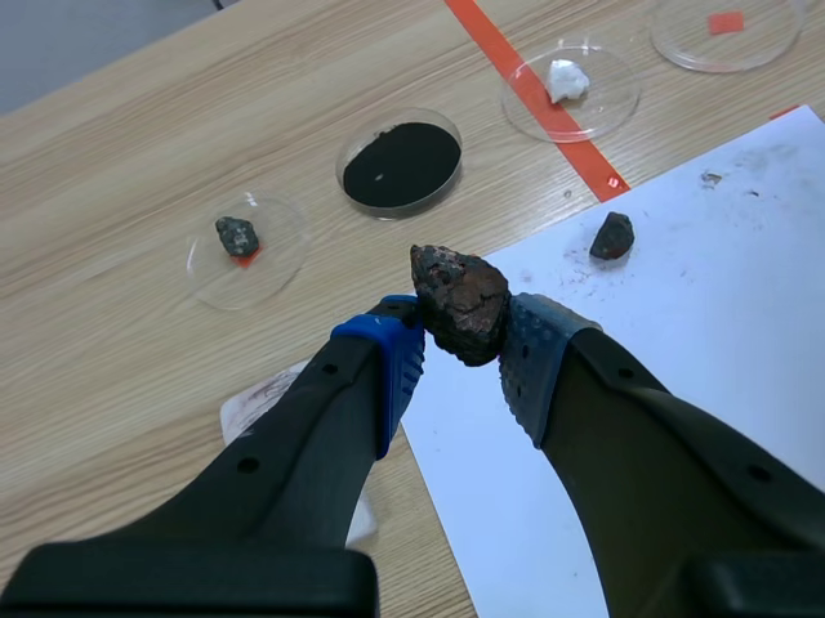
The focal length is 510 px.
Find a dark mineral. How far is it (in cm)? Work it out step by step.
Location: (460, 296)
Endpoints: (420, 305), (508, 305)
Size in pixels = 508 - 420 = 88 px
Physical size ≈ 2.3 cm
Depth = focal length · physical size / size in pixels = 510 · 2.3 / 88 = 13.3 cm
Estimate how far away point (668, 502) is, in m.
0.082
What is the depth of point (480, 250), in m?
0.312
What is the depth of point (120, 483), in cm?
29.7
